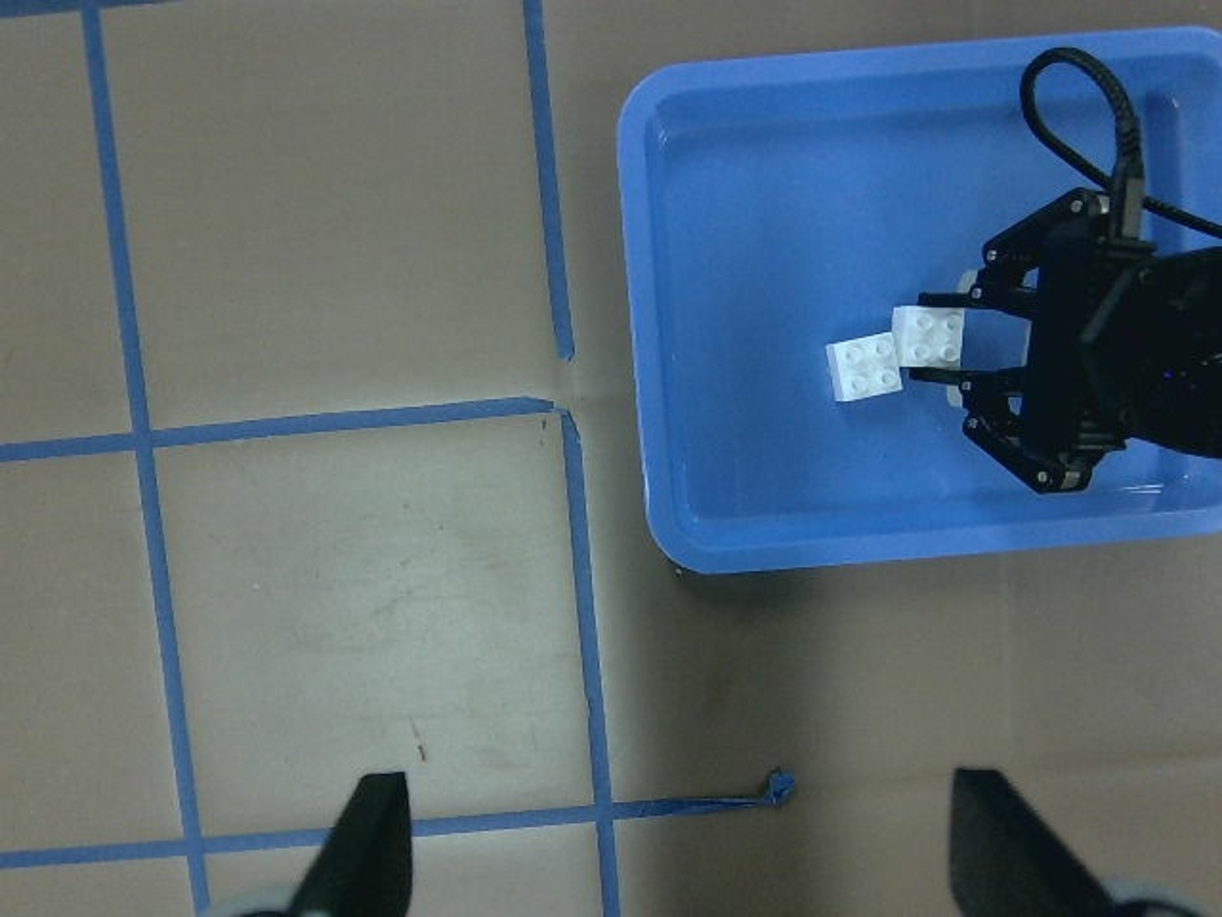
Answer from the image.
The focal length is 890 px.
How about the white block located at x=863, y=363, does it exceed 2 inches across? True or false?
false

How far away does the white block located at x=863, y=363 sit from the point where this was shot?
19 inches

